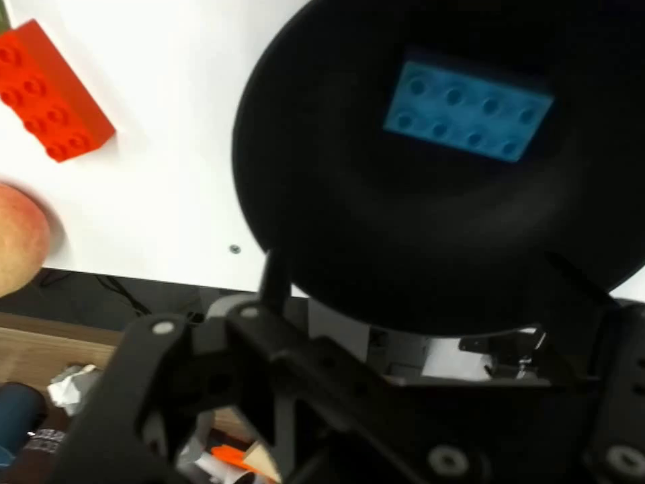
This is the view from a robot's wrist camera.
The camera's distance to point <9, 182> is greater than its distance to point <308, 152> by 7.4 cm.
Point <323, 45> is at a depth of 20.0 cm.
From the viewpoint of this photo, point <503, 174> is 24.6 cm away.
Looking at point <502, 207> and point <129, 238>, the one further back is point <129, 238>.
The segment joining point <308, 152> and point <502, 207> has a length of 10.3 cm.
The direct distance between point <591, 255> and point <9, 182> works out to 33.6 cm.
